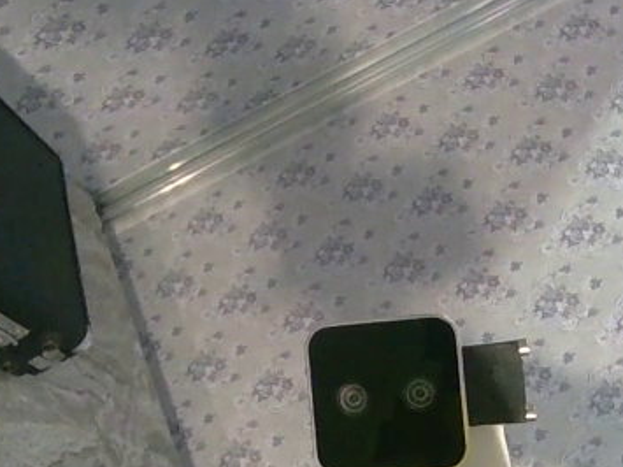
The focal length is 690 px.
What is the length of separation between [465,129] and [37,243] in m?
0.531

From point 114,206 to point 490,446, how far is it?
78.9cm

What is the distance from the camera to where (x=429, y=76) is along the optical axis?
2.873ft

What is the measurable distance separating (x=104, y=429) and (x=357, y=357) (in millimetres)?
451

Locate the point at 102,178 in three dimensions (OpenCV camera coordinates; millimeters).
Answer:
(-258, -67, 878)

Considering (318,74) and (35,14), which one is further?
(318,74)

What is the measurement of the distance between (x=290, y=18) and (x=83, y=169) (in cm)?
30.4

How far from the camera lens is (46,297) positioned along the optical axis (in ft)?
1.486

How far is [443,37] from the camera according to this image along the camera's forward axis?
2.848 ft

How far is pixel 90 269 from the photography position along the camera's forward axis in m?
0.722

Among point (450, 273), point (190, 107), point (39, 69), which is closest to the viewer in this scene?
point (39, 69)

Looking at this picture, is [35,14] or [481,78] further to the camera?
[481,78]

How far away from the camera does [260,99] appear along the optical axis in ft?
2.854

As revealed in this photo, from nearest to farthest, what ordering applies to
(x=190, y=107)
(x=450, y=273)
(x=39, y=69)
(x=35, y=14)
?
(x=35, y=14)
(x=39, y=69)
(x=450, y=273)
(x=190, y=107)

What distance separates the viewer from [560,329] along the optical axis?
0.720 meters

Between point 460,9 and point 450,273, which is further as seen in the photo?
point 460,9

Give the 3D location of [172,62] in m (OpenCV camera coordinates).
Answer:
(-0.148, -0.182, 0.765)

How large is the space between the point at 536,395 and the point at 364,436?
57.6 centimetres

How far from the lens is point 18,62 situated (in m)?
0.686

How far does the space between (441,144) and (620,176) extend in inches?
8.21

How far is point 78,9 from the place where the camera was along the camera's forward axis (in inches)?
26.18

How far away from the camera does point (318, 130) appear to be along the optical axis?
889 mm

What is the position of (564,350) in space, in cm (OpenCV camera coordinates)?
(26.9, 12.4, 71.0)
